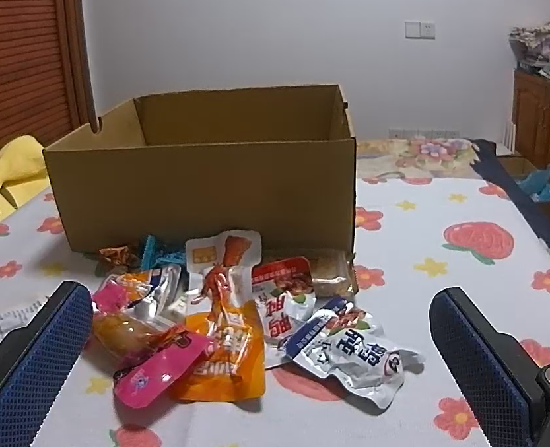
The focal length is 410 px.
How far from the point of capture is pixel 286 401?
0.837 ft

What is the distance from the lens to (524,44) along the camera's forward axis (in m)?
1.736

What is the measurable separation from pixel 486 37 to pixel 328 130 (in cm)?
196.0

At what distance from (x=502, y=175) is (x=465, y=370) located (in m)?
1.373

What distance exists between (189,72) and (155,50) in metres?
0.250

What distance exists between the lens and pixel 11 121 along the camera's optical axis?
100.6cm

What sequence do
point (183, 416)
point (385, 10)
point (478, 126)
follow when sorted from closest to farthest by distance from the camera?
point (183, 416), point (385, 10), point (478, 126)

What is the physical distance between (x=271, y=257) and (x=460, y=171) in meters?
1.140

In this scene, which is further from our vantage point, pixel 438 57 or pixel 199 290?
pixel 438 57

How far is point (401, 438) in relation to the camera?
8.65 inches

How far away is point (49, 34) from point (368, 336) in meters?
1.387

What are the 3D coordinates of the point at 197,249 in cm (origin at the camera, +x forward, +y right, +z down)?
(37.3, -7.1, 2.5)

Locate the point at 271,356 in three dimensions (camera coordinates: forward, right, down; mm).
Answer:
(288, -2, 98)

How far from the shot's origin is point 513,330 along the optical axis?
0.281 meters

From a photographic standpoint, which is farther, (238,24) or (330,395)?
(238,24)

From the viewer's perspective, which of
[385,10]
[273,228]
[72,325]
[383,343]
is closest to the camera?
[72,325]

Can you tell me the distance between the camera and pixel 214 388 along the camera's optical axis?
10.26 inches

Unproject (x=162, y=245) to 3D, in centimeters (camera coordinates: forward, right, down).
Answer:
(39.3, -11.1, 2.4)

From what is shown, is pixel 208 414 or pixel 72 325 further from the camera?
pixel 208 414

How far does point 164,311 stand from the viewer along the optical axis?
0.321m

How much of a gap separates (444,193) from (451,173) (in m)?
0.889

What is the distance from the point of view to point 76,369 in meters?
0.277

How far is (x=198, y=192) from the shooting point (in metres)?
0.363
